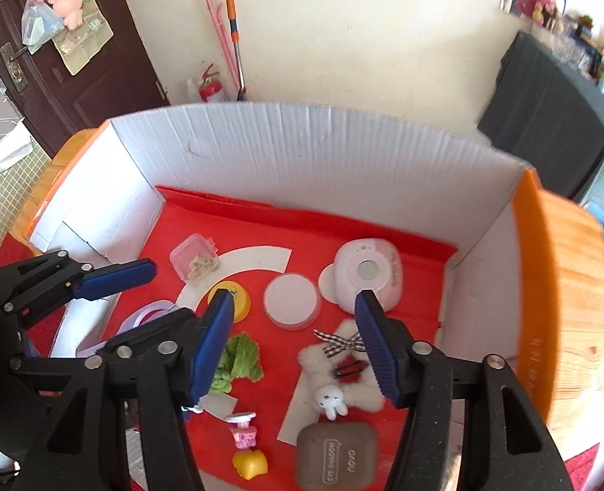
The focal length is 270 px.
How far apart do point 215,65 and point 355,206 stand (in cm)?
136.1

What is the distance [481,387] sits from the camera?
5.9 centimetres

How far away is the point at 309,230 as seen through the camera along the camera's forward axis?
0.202m

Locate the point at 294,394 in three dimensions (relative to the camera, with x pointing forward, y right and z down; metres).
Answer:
(0.150, -0.004, 0.095)

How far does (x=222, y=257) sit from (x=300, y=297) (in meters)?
0.070

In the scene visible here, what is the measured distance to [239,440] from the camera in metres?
0.133

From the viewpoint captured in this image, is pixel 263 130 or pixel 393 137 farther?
pixel 263 130

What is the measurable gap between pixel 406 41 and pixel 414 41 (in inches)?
1.25

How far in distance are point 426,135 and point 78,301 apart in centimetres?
27.5

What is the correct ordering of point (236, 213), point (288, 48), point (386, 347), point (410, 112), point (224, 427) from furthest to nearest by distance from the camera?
point (410, 112)
point (288, 48)
point (236, 213)
point (224, 427)
point (386, 347)

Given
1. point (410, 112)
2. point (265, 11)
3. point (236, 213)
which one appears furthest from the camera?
point (410, 112)

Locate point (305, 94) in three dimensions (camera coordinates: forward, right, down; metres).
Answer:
(1.140, 0.021, -0.733)

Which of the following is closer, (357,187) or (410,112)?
(357,187)

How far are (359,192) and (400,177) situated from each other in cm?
3.0

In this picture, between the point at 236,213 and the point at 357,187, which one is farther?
the point at 236,213

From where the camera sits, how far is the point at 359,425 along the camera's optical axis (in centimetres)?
12.2

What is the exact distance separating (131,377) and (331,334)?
128 mm

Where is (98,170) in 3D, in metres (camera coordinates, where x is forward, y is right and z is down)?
(0.165, -0.168, -0.059)

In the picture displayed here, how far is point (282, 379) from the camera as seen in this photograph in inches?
6.17

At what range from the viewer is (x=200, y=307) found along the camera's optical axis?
0.602 ft

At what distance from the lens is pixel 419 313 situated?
6.50 inches

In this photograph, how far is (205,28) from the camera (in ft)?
2.898

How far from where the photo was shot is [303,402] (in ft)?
0.479
